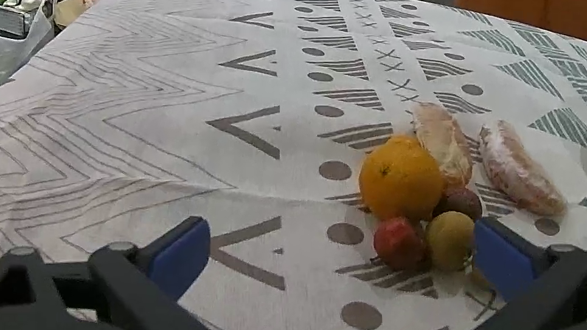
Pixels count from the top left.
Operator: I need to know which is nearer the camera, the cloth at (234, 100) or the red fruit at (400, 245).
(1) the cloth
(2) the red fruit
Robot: 2
